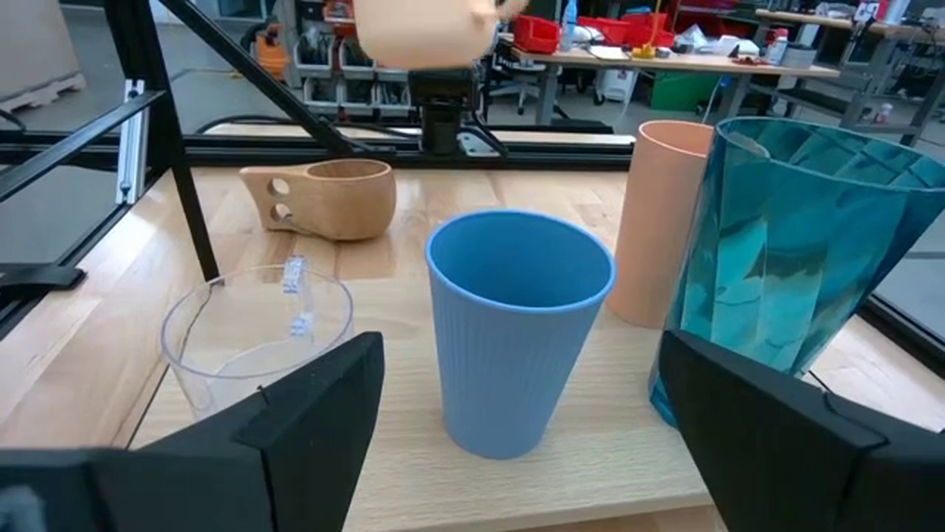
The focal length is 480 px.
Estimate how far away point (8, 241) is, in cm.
45.1
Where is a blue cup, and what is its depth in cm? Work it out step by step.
Pixel: (520, 265)
Edges: (445, 424), (541, 216)
Apparent size = sqrt((541 - 445)^2 + (424 - 216)^2) = 229 px
True size ≈ 11.7 cm
Distance = focal length * true size / apparent size = 480 * 11.7 / 229 = 24.5 cm
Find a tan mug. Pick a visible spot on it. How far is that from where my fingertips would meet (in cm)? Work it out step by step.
Where the fingertips would meet: pixel (522, 349), depth ≈ 10.9 cm
Tan mug: pixel (330, 200), depth ≈ 46.0 cm
Forward = object depth - fingertip depth = 46.0 - 10.9 = 35.1 cm
Right of the fingertips ≈ -15.1 cm
Down from the fingertips ≈ -8.3 cm
Straight-line distance = sqrt(forward^2 + right^2 + down^2) = sqrt(35.1^2 + (-15.1)^2 + (-8.3)^2) = 39.1 cm
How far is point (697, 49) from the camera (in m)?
2.569
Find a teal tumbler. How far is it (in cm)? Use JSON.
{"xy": [821, 197], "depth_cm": 17.1}
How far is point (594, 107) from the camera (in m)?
3.827
